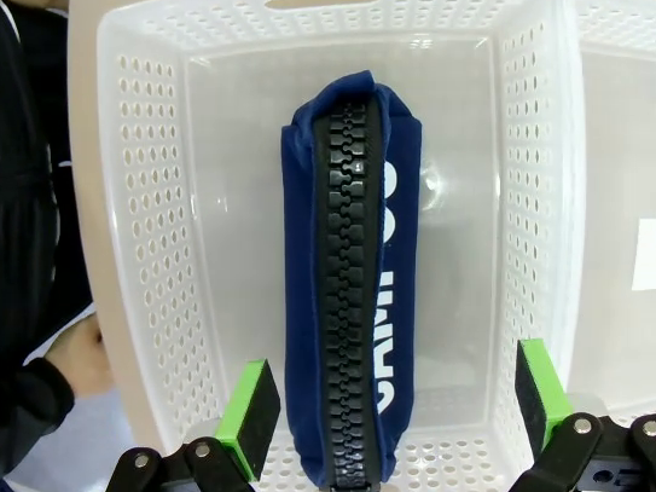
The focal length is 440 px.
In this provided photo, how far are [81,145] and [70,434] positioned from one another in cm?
178.7

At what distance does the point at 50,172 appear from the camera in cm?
31.3

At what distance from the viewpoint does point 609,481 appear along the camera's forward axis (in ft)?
0.26

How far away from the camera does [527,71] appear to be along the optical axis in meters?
0.19

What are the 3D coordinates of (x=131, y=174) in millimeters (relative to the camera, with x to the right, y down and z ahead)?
(-98, -35, 201)

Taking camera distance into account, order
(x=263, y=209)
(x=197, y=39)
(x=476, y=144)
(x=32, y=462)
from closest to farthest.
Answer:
(x=197, y=39)
(x=476, y=144)
(x=263, y=209)
(x=32, y=462)

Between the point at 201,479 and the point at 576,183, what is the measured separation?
179mm

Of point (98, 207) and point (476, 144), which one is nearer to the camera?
point (476, 144)

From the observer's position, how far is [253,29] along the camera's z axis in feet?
0.70

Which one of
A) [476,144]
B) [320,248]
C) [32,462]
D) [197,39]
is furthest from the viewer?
[32,462]

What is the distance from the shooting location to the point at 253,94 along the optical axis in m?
0.24

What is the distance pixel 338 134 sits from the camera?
16.7 cm

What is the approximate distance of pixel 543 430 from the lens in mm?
94

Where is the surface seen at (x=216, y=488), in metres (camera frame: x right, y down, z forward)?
(-0.025, 0.052, 0.083)

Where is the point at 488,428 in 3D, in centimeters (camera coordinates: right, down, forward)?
(11.2, 13.0, 27.8)

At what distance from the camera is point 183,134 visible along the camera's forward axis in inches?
9.72

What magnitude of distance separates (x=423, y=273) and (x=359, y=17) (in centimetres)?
15.1

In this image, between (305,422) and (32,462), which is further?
(32,462)

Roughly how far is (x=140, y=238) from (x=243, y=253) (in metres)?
0.07

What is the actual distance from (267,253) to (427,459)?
0.560 feet

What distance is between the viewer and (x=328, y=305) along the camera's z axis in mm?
177

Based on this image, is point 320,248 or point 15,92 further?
point 15,92

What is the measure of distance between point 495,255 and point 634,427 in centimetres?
18.1
